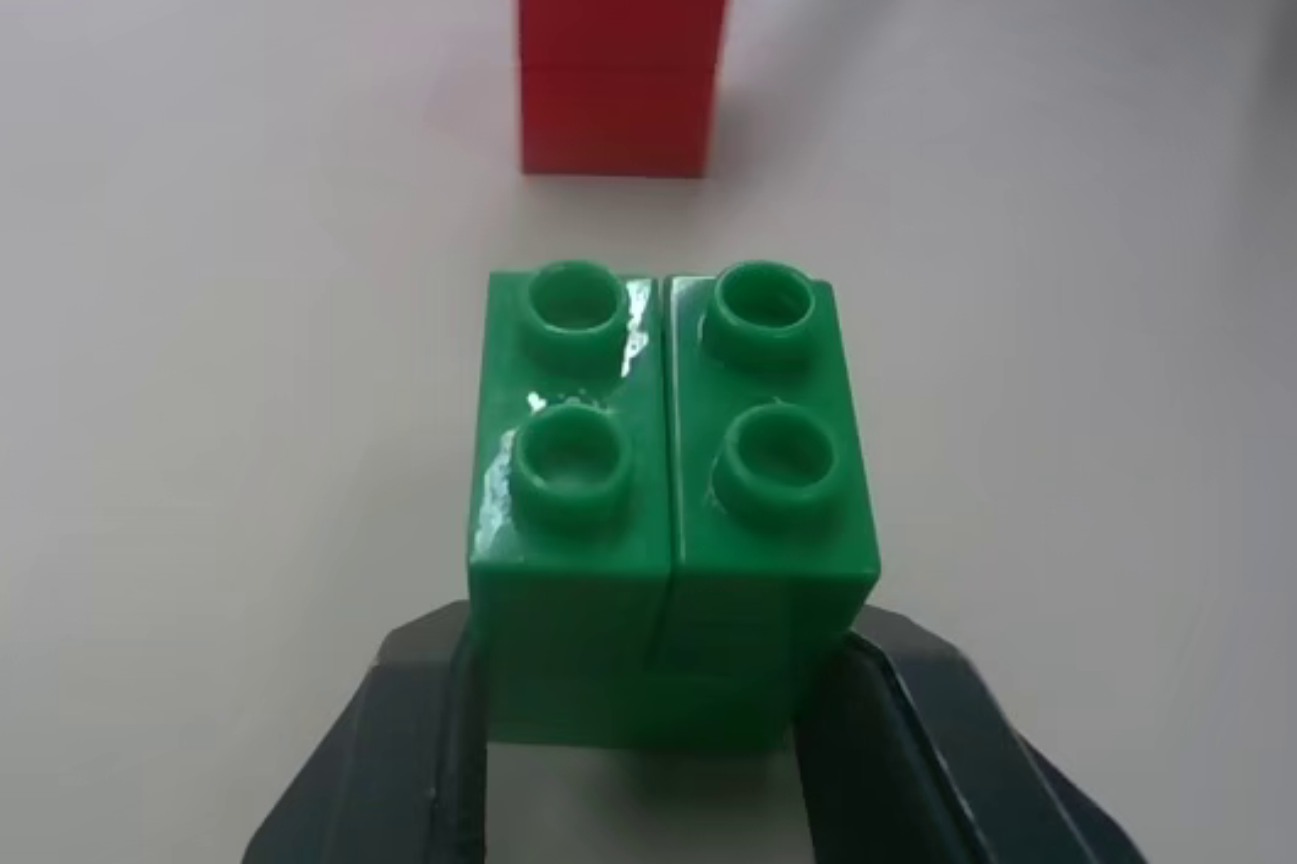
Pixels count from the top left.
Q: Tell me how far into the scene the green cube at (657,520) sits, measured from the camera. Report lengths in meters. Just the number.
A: 0.079
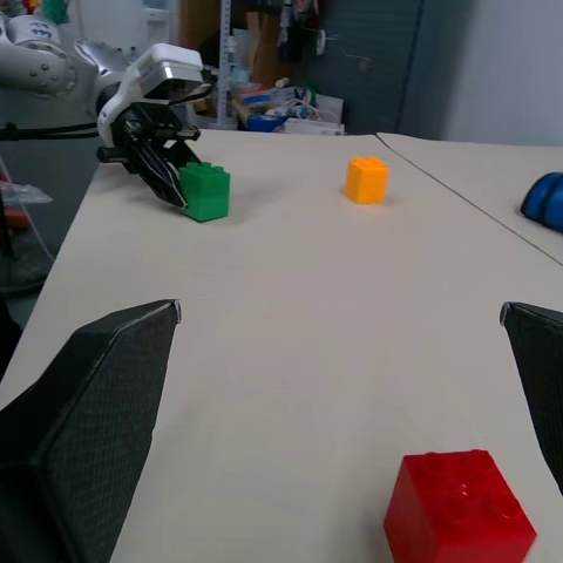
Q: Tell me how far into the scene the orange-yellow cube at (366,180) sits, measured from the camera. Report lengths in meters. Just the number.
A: 0.460
